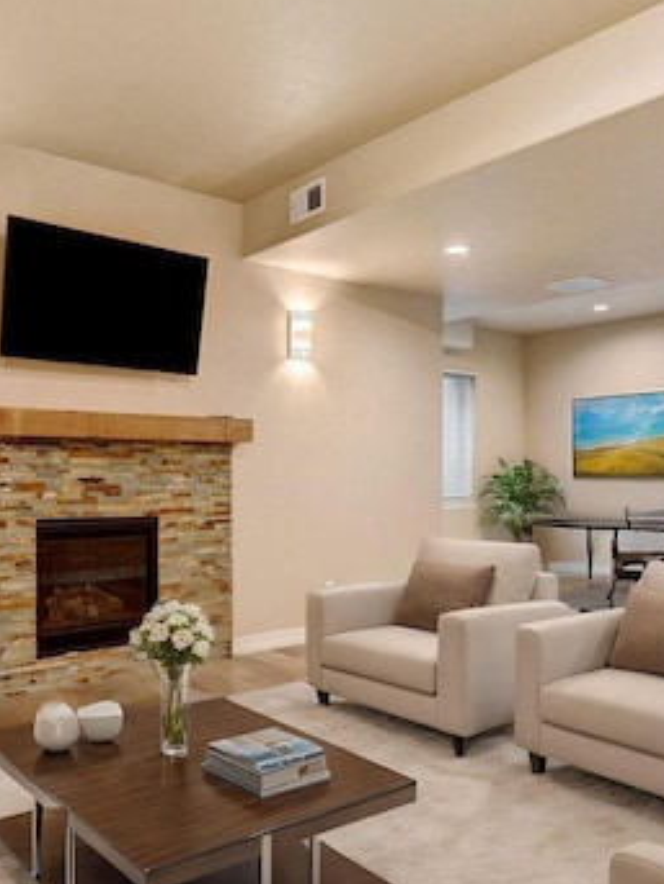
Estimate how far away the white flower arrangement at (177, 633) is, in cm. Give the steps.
Edge pixels: (129, 635), (216, 635)
Actual span: about 24.2 cm
Span in pixels = 216 - 129 = 87 px
Focal length: about 810 px
Distance = focal length * actual span / span in pixels = 810 * 24.2 / 87 = 225.3 cm
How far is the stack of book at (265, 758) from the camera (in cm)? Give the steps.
Edge pixels: (209, 775), (323, 747)
Actual span: about 30.6 cm
Span in pixels = sqrt((323 - 209)^2 + (775 - 747)^2) = 117 px
Distance = focal length * actual span / span in pixels = 810 * 30.6 / 117 = 211.8 cm
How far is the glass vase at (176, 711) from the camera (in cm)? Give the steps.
Edge pixels: (174, 664), (174, 758)
Actual span: about 27.1 cm
Span in pixels = 758 - 664 = 94 px
Distance = focal length * actual span / span in pixels = 810 * 27.1 / 94 = 233.5 cm
